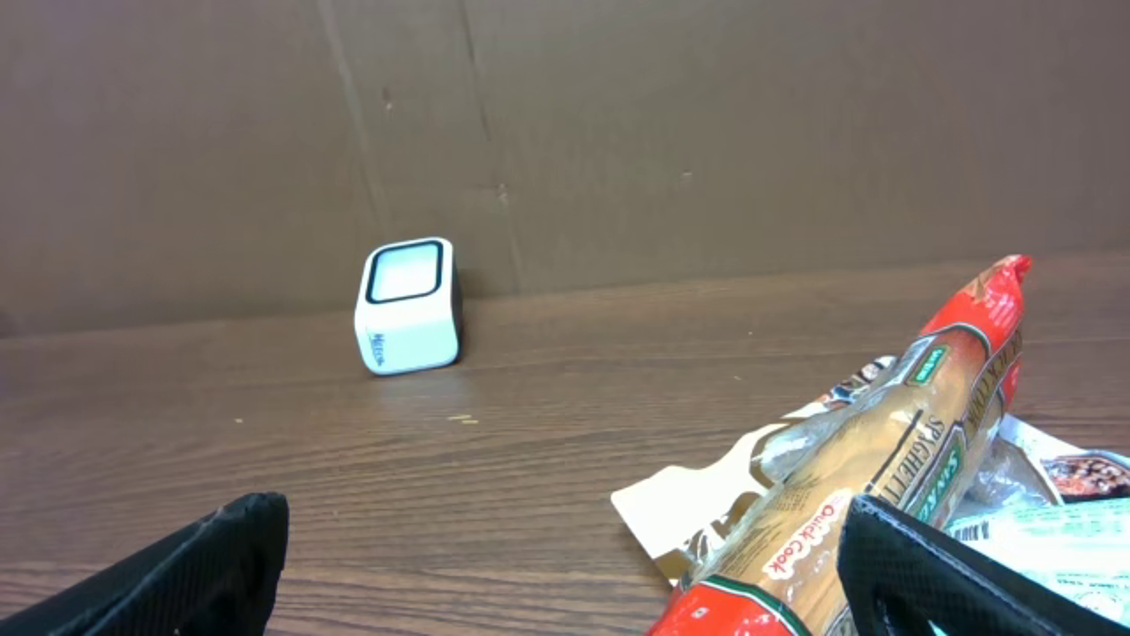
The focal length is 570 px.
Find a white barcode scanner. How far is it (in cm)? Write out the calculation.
Location: (410, 297)
Edges: (354, 315), (459, 298)
Apparent size = √((459 − 354)² + (315 − 298)²) = 106 px
Actual size ≈ 9.7 cm
Depth = focal length × actual size ÷ apparent size = 570 × 9.7 ÷ 106 = 52.2 cm
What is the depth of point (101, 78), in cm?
63.9
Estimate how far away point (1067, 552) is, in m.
0.215
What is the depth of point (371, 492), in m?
0.392
